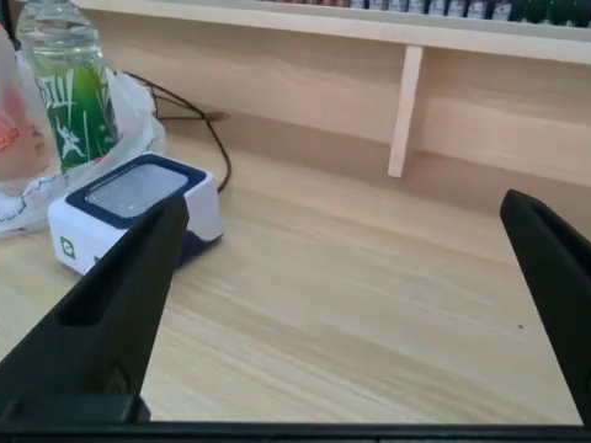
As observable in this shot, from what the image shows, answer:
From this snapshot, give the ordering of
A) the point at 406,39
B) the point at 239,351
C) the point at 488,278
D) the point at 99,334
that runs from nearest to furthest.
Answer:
the point at 99,334 → the point at 239,351 → the point at 488,278 → the point at 406,39

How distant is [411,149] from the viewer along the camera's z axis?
0.546m

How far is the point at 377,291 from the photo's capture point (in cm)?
34.4

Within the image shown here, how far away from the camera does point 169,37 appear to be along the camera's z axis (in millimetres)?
737

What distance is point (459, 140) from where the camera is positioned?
547 mm

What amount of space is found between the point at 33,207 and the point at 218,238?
182 mm

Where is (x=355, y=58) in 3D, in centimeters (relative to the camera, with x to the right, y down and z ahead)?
(8.7, -23.8, 57.9)

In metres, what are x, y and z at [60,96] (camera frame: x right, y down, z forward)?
(-0.240, -0.128, 0.422)

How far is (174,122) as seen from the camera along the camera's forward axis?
688 millimetres

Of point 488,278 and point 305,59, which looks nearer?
point 488,278

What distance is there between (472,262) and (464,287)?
38 mm

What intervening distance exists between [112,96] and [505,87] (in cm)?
49.0

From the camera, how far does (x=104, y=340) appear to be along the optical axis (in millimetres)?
76

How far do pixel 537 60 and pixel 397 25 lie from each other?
0.176 m

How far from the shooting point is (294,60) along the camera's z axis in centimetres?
63.5

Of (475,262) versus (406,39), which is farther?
(406,39)

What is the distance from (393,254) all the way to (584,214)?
0.781 ft

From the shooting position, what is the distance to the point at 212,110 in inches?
29.38

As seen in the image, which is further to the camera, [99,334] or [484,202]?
[484,202]

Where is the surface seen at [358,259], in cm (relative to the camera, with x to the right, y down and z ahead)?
(6.0, 3.6, 38.1)

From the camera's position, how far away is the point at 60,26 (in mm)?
387

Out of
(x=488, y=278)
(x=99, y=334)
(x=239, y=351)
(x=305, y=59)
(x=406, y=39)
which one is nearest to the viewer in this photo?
(x=99, y=334)
